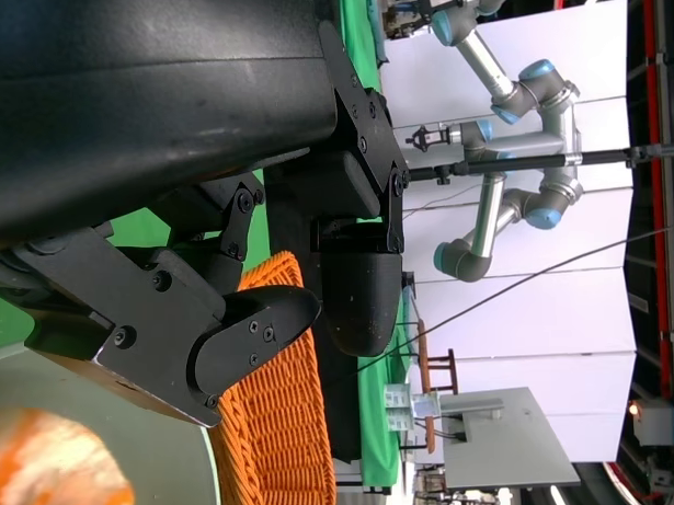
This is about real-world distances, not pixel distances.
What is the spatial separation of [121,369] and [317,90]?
0.206 feet

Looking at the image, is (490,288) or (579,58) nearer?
(579,58)

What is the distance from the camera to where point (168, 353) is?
0.084 meters

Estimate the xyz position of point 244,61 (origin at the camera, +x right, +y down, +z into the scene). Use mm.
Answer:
(-15, -31, 70)

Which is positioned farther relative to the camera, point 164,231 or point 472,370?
point 472,370

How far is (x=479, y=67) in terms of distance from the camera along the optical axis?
1.436 metres

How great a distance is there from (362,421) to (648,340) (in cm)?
447.5

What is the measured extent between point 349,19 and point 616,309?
170.6 cm

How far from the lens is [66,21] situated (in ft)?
0.168

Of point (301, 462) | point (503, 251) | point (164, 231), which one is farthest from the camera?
point (503, 251)

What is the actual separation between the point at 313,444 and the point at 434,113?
5.422 ft

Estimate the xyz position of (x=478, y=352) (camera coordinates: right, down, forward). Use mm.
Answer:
(658, 464, 1975)

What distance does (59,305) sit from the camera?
0.074m

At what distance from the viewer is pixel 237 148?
0.071 m

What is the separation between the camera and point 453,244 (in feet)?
5.028

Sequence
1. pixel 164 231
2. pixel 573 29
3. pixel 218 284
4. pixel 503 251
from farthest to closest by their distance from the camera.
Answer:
pixel 503 251 > pixel 573 29 > pixel 164 231 > pixel 218 284

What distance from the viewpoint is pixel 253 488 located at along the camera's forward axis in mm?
271

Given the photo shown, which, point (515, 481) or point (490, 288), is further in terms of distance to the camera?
point (490, 288)

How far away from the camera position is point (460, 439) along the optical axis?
4.406 feet

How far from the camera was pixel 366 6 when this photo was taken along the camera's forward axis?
1.344 m

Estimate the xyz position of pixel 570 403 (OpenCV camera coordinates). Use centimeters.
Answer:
(110.6, 71.7, 198.5)

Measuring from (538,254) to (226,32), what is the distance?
205.1 cm

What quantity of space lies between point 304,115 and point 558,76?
171.2cm
